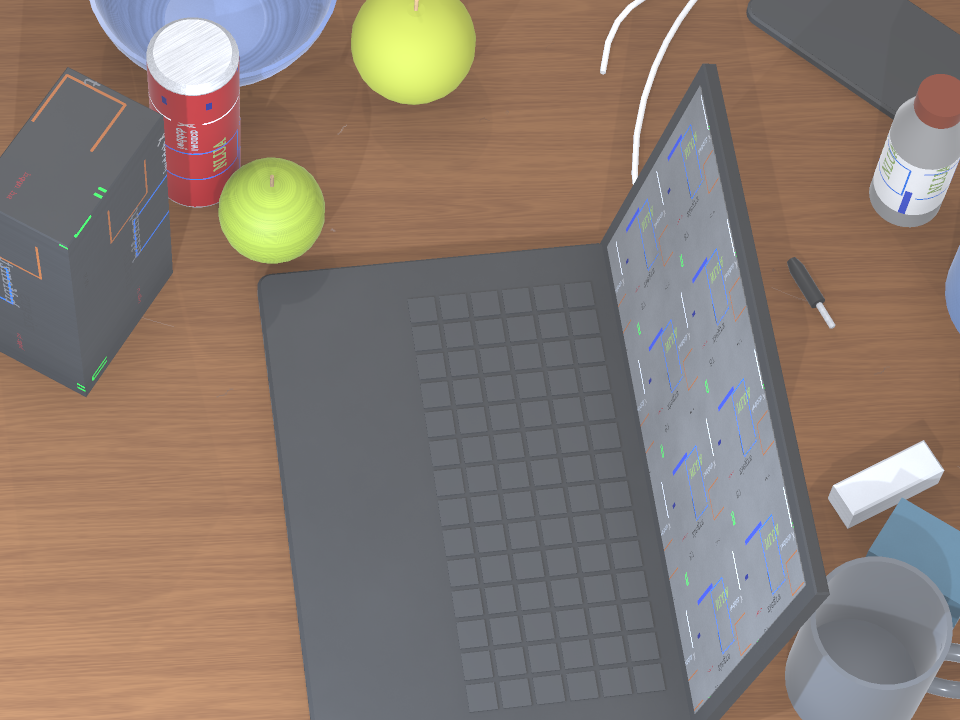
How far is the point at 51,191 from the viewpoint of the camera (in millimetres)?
1554

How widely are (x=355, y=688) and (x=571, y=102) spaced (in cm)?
41.9

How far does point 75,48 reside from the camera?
1808 millimetres

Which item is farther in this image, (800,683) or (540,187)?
(540,187)

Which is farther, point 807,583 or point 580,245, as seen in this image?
point 580,245

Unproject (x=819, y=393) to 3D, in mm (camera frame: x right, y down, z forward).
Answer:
(203, 20, 1729)

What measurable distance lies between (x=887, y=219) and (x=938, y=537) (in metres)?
0.239

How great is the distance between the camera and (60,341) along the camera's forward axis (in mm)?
1647

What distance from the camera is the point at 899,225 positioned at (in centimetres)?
178.6

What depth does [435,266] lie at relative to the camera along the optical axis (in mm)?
1739

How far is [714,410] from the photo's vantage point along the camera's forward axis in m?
1.576

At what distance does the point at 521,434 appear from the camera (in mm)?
1690

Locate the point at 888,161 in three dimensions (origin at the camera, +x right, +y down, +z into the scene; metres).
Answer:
(0.246, -0.120, 1.746)

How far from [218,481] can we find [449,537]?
5.48 inches

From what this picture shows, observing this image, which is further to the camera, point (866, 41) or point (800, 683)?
point (866, 41)

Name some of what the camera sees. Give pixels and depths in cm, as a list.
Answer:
- laptop [547,464]: 168.1 cm
- block [885,484]: 168.0 cm

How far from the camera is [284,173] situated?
170.9 centimetres

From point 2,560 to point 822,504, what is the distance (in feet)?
1.561
